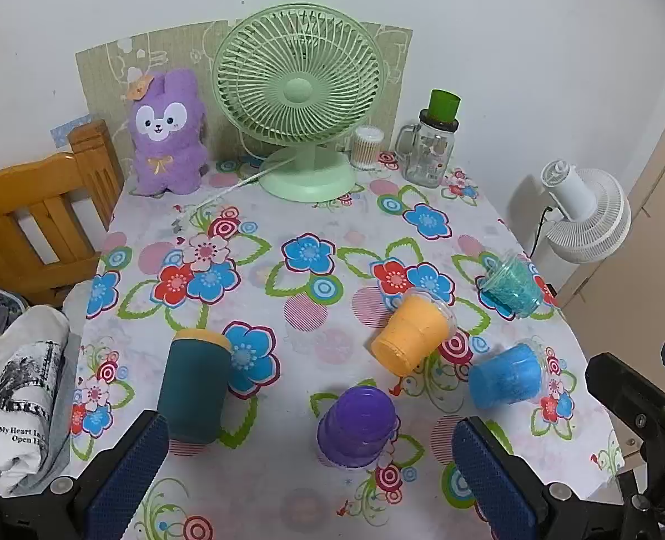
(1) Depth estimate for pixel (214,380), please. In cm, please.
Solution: About 30.6cm
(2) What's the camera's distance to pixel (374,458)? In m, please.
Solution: About 0.296m
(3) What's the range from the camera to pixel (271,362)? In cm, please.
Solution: About 37.3cm
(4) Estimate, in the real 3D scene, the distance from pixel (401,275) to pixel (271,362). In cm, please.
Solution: About 22.4cm
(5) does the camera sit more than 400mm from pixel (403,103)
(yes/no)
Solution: Yes
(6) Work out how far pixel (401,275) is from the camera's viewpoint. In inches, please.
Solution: About 19.0in
